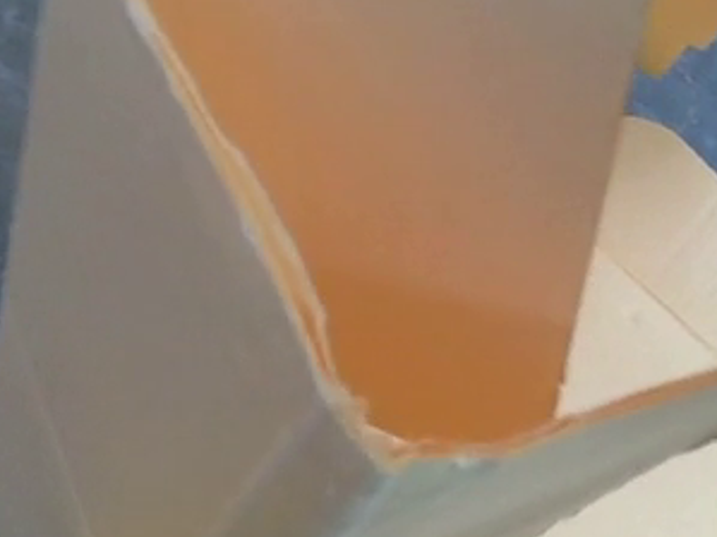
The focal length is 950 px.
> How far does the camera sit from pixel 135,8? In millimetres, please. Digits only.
62
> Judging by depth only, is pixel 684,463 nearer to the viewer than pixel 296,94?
no
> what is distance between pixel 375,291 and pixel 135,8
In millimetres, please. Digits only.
25
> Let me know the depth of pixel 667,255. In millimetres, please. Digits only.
257
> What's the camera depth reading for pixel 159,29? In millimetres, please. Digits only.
63
